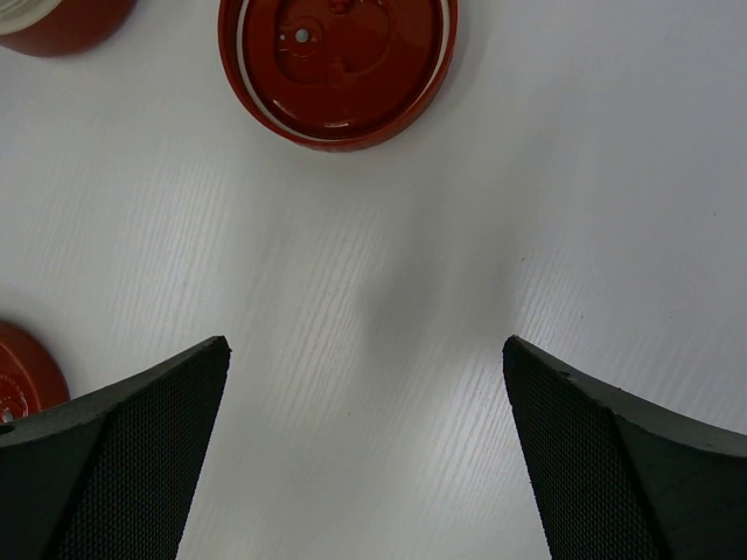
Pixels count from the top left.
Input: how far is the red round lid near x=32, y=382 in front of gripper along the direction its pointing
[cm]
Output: around 4.4 cm
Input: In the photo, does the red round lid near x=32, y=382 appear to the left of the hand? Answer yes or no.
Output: yes
